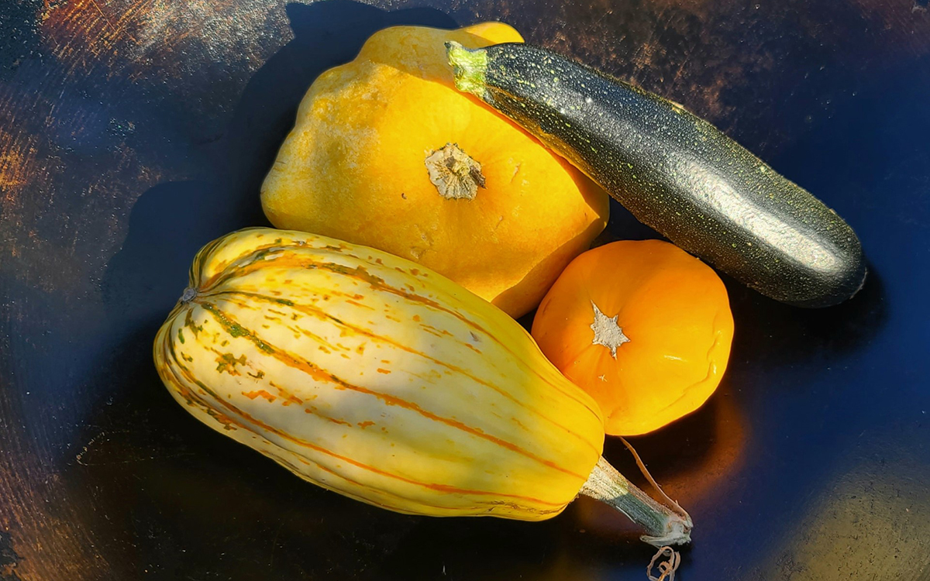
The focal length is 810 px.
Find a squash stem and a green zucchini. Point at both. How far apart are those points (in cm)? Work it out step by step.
Squash stem: at (638, 507), depth ≈ 33.6 cm
Green zucchini: at (673, 173), depth ≈ 33.0 cm
Gap in the image plane ≈ 13.8 cm
Depth gap = 33.6 - 33.0 = 0.6 cm
Straight-line distance = sqrt(gap in the image plane^2 + depth gap^2) = sqrt(13.8^2 + 0.6^2) = 13.8 cm
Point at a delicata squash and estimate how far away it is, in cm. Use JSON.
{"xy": [385, 385], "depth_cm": 26.6}
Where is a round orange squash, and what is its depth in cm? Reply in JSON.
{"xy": [432, 173], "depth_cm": 33.9}
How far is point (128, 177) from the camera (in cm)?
37.9
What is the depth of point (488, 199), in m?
0.35
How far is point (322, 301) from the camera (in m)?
0.27
